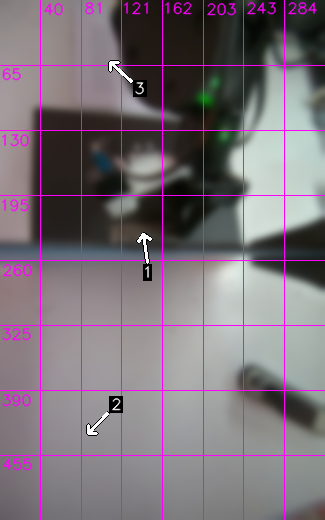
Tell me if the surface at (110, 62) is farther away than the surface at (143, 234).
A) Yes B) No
A

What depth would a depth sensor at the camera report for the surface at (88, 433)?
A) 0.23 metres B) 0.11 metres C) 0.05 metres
A

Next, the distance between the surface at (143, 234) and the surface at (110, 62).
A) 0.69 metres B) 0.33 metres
B

